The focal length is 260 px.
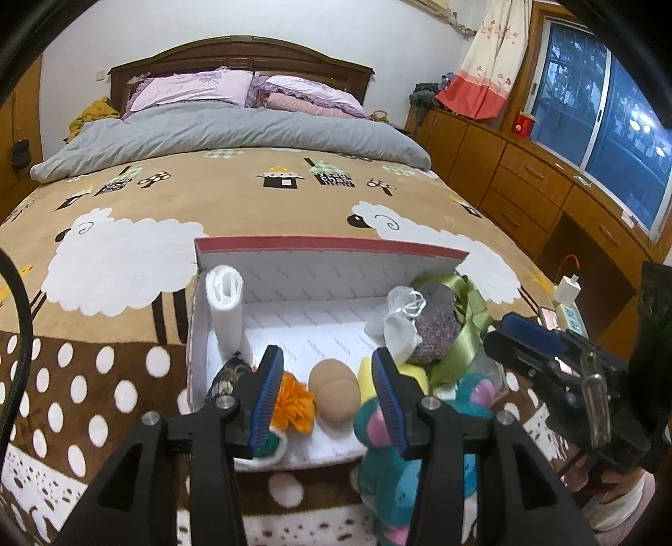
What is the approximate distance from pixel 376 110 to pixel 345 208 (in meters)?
1.968

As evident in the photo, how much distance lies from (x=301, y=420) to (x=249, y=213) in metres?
0.355

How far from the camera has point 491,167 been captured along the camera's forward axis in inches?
48.85

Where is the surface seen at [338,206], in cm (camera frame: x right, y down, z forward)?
(2.6, -15.8, 48.5)

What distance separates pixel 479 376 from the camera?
0.518ft

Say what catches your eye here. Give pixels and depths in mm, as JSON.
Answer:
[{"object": "open box", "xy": [327, 269], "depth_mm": 244}]

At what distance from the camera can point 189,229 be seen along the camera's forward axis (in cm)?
34.7

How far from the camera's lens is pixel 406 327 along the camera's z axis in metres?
0.218

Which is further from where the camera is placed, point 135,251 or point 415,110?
point 415,110

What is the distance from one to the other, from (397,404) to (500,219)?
1.630m

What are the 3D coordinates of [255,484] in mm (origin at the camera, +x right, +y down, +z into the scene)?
(-53, 152, 150)

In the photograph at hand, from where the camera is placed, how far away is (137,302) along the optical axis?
0.767 feet

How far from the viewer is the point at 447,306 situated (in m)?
0.246

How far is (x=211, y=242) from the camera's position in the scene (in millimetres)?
186

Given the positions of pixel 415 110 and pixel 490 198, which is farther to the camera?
pixel 415 110

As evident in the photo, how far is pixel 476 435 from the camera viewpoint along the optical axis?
0.202 ft

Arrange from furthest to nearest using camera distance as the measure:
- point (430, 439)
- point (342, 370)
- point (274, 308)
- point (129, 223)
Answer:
point (129, 223) → point (274, 308) → point (342, 370) → point (430, 439)

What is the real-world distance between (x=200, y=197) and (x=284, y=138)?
0.467 m
